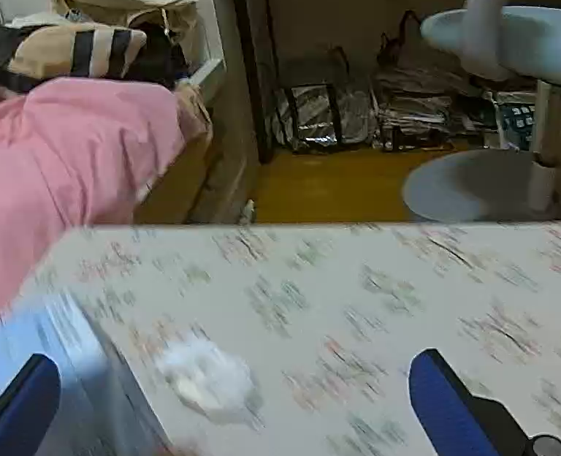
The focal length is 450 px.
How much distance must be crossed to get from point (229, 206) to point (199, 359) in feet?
2.884

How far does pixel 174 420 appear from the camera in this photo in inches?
9.55

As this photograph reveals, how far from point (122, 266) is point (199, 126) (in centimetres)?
44.0

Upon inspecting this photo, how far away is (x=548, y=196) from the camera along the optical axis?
2.392 ft

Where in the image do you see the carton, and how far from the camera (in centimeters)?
(87,417), 13.5 centimeters

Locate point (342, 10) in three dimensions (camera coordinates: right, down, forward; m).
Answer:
(0.232, -0.763, 1.444)

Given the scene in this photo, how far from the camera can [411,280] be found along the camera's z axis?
12.55 inches

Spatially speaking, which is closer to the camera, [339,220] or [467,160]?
[467,160]

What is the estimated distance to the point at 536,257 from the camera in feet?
1.033

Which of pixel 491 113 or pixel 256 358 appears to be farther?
pixel 491 113

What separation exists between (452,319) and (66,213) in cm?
38.9

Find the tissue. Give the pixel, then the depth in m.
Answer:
(205, 373), 0.252 m

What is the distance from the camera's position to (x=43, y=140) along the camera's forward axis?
20.48 inches

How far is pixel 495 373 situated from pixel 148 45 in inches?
32.70

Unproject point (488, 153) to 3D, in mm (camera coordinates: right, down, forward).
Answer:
(493, -174, 969)

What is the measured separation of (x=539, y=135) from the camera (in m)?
1.103

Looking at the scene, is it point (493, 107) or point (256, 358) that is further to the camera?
point (493, 107)

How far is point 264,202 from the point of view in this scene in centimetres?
125.1

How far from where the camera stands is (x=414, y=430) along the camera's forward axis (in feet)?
0.735
